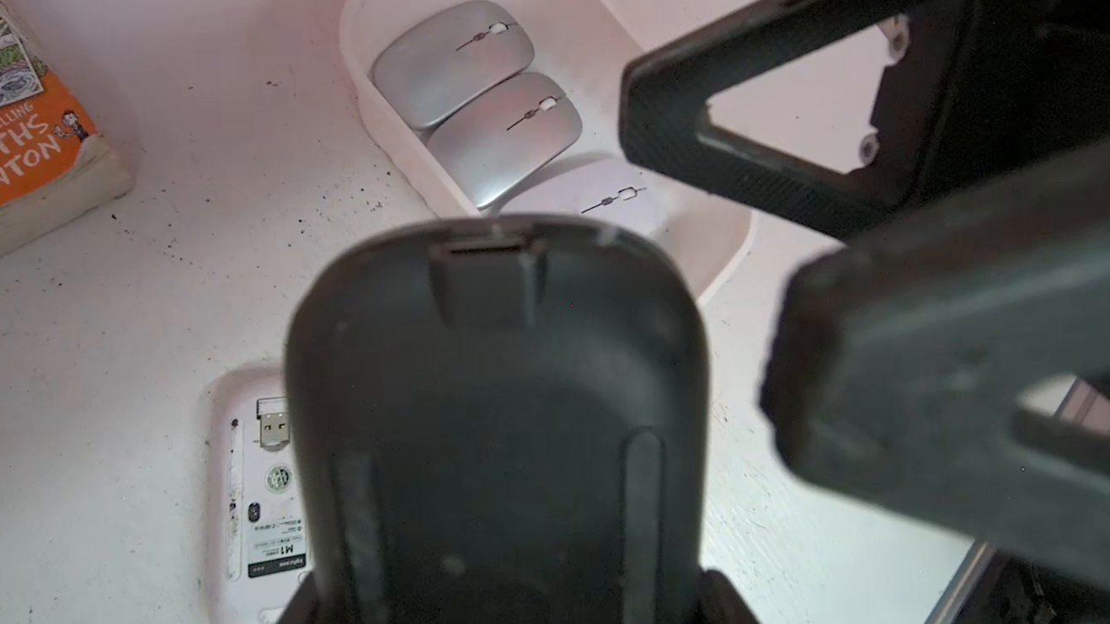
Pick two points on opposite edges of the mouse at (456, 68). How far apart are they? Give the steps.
Real size ≈ 6.2 cm
Edge pixels: (425, 19), (474, 97)
Apparent size = √((474 − 425)² + (97 − 19)²) = 92 px
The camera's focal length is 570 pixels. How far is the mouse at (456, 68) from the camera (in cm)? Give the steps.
Distance from the camera = focal length × real size ÷ apparent size = 570 × 6.2 ÷ 92 = 38.4 cm
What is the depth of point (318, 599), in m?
0.08
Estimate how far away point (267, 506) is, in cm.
27.4
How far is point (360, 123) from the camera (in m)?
0.35
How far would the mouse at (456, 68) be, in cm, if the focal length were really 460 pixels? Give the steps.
Distance from the camera = focal length × real size ÷ apparent size = 460 × 6.2 ÷ 92 = 31.0 cm
